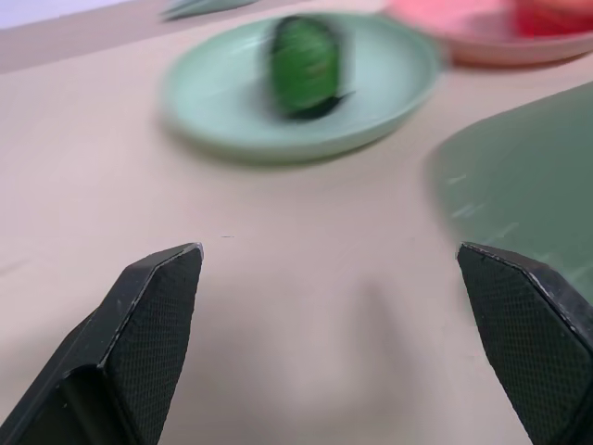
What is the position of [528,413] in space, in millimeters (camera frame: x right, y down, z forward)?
(45, 37, 69)

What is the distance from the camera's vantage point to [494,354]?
0.082 m

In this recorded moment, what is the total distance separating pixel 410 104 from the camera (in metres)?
0.217

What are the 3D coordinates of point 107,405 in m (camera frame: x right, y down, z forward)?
(-0.030, 0.029, 0.058)

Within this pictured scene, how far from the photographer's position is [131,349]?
0.062 metres

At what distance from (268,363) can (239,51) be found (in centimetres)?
27.0

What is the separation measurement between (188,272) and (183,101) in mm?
202

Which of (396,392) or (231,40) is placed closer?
(396,392)

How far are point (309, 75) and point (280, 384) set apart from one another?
0.170 m

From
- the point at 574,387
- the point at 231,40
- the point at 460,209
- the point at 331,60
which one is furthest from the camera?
the point at 231,40

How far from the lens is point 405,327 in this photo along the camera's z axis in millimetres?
135

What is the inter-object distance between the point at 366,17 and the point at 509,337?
0.293 m

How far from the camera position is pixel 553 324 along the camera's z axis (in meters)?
0.063

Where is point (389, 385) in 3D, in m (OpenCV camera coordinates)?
(0.031, 0.054, 0.121)

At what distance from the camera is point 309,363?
0.129 m

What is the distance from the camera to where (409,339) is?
13.2 centimetres

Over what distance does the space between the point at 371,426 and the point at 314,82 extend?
18.3cm

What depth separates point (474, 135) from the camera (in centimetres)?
21.1

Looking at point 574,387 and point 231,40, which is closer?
point 574,387

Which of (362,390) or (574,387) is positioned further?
(362,390)

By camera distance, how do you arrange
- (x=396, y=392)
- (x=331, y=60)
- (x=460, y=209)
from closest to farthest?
1. (x=396, y=392)
2. (x=460, y=209)
3. (x=331, y=60)

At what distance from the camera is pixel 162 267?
7.7cm

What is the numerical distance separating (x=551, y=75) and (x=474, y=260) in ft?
0.787
